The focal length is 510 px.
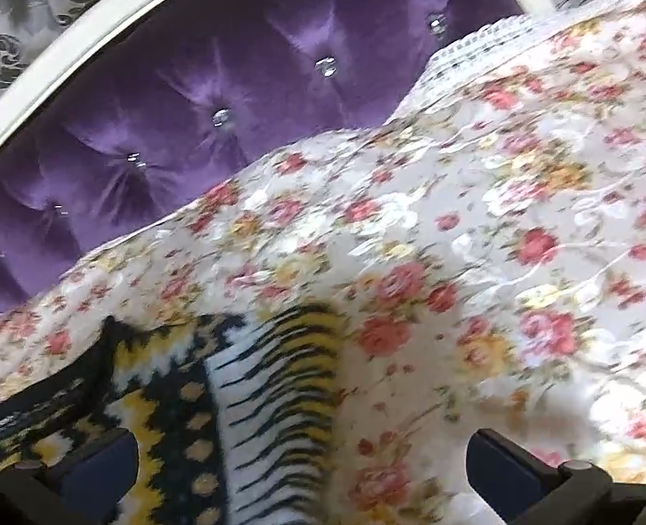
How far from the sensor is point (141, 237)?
384 millimetres

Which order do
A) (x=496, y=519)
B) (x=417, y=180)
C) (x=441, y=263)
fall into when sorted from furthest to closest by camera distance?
(x=417, y=180) > (x=441, y=263) > (x=496, y=519)

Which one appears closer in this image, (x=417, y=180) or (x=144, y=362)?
(x=144, y=362)

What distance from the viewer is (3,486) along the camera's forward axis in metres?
0.07

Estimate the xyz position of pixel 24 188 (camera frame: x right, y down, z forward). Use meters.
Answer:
(-0.269, -0.074, 0.401)

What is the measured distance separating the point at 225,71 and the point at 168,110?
0.180 ft

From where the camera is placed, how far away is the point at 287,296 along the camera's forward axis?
0.27 metres

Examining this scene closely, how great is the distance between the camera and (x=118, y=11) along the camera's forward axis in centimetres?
35.3

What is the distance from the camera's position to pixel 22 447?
0.25 m

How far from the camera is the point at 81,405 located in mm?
256

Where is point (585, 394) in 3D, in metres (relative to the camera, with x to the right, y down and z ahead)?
(0.093, 0.044, 0.158)

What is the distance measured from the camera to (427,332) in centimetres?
20.9

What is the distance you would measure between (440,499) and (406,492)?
0.50 inches

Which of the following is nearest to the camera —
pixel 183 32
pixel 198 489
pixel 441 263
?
pixel 198 489

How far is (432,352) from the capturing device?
200 millimetres

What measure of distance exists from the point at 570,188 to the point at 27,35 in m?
0.43

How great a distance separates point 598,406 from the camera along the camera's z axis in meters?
0.15

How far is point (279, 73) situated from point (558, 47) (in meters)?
0.22

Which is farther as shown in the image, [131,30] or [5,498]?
[131,30]

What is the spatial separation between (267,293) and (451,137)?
15.4cm

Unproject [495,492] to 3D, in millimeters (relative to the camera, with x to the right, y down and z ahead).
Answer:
(41, 52, 105)

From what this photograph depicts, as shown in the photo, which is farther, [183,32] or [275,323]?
[183,32]

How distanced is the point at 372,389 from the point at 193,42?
0.976 ft
